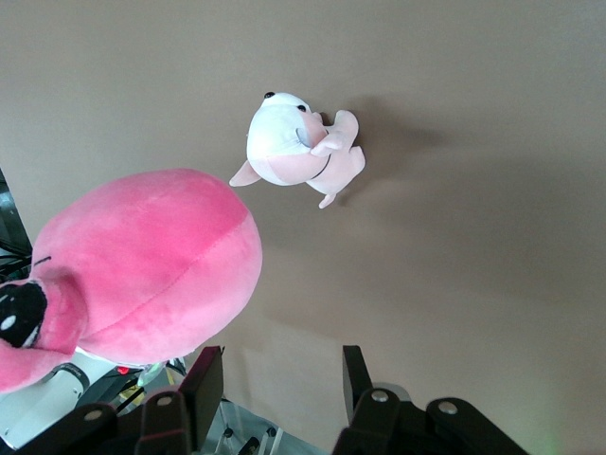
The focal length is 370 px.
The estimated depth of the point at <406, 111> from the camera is 20 inches.
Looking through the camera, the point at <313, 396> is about 32 inches away.
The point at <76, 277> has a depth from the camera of 8 inches.
